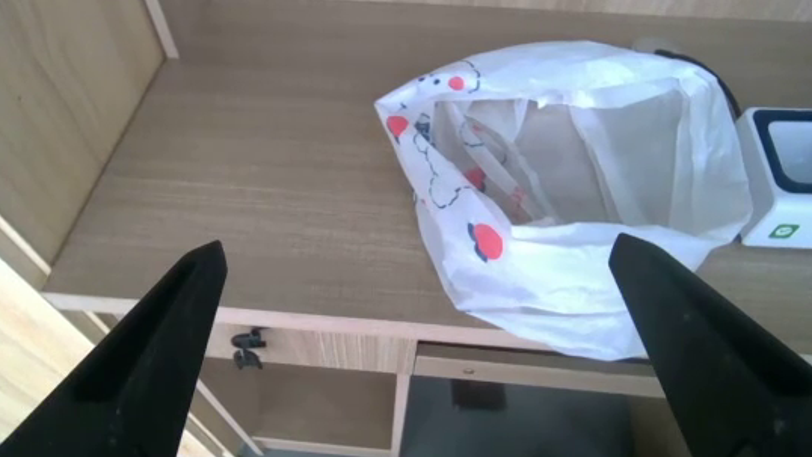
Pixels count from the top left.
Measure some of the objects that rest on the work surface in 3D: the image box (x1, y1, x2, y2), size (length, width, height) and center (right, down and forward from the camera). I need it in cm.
white plastic bag: [376, 42, 752, 360]; [29.8, 27.0, 10.2]; [13.0, -5.6, 43.1] cm

